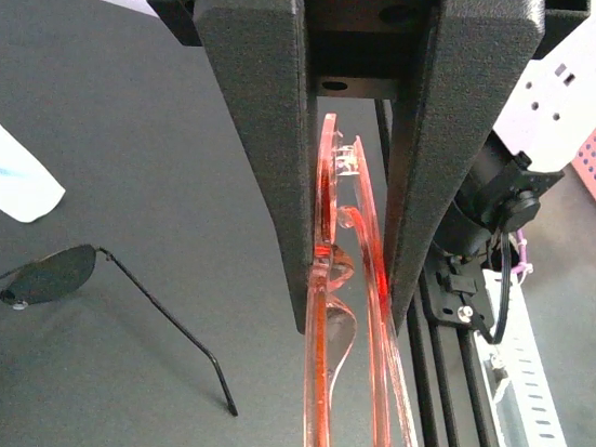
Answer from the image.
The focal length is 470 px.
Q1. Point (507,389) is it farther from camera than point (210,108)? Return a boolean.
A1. false

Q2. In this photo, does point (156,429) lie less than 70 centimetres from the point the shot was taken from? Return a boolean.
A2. true

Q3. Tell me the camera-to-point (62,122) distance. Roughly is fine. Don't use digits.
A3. forty-three centimetres

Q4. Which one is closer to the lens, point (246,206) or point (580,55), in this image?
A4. point (580,55)

